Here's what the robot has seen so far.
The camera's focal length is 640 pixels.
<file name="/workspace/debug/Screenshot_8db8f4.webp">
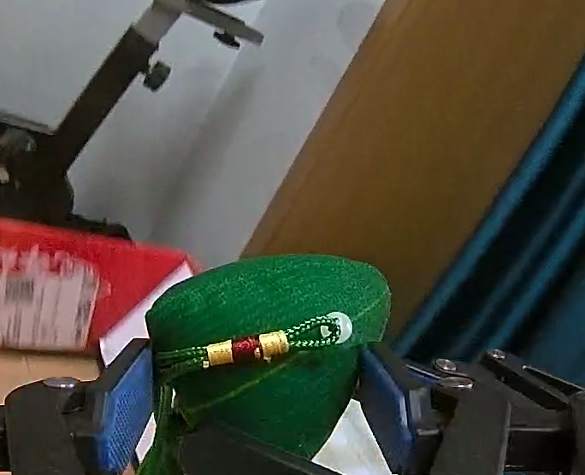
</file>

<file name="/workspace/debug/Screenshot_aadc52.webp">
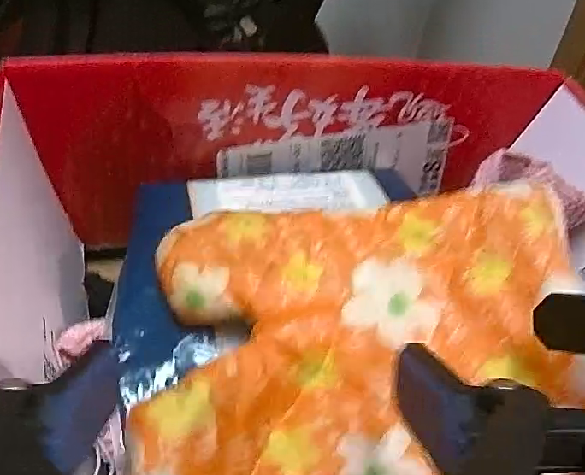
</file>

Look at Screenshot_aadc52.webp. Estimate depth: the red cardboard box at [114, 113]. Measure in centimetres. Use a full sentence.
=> The camera sees the red cardboard box at [114, 113] at a depth of 27.9 centimetres.
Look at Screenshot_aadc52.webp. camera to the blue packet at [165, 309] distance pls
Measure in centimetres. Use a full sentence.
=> The depth of the blue packet at [165, 309] is 24.2 centimetres.
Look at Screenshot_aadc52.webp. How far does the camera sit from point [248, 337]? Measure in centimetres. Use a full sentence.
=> From the lens, point [248, 337] is about 22.9 centimetres away.
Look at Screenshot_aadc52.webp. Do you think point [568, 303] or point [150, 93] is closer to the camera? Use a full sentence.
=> For point [568, 303] versus point [150, 93], closer to the camera is point [568, 303].
